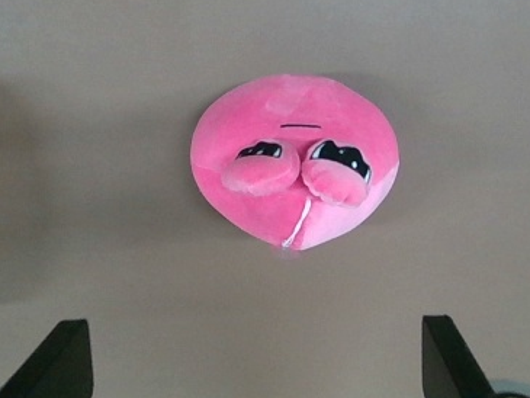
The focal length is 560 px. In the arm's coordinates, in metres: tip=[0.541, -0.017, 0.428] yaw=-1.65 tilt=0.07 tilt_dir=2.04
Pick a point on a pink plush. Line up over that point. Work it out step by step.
Pink plush: pixel (295, 157)
Going straight down, the gripper lands at: (299, 139)
Gap right in the image ≈ -0.001 m
Gap up in the image ≈ -0.008 m
Image right, in the arm's axes = (cos(yaw), sin(yaw)) = (cos(-1.65), sin(-1.65)) = (-0.079, -0.997)
Image up, in the arm's axes = (-sin(yaw), cos(yaw)) = (0.997, -0.079)
Move = gap right · image right + gap up · image up = -0.001 · (-0.079, -0.997) + (-0.008) · (0.997, -0.079) = (-0.008, 0.002) m
Goal = tip + move = (0.541, -0.017) + (-0.008, 0.002) = (0.533, -0.015) m
Length of the move = √((-0.008)² + 0.002²) = 0.008 m
Already lined up (within 0.02 m)? 0.008 < 0.02, so yes
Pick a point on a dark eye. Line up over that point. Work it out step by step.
Dark eye: pixel (327, 150)
Going straight down, the gripper lands at: (299, 139)
Gap right in the image ≈ 0.023 m
Gap up in the image ≈ -0.003 m
Image right, in the arm's axes = (cos(yaw), sin(yaw)) = (cos(-1.65), sin(-1.65)) = (-0.079, -0.997)
Image up, in the arm's axes = (-sin(yaw), cos(yaw)) = (0.997, -0.079)
Move = gap right · image right + gap up · image up = 0.023 · (-0.079, -0.997) + (-0.003) · (0.997, -0.079) = (-0.005, -0.023) m
Goal = tip + move = (0.541, -0.017) + (-0.005, -0.023) = (0.536, -0.040) m
Length of the move = √((-0.005)² + (-0.023)²) = 0.024 m
Already lined up (within 0.02 m)? 0.024 ≥ 0.02, so no
